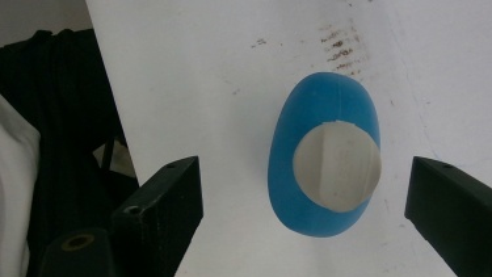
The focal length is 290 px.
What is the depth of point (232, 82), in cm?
29.5
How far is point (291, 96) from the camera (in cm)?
14.2
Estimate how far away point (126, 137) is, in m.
0.291
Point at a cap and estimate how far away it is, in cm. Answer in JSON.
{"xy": [337, 168], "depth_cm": 9.8}
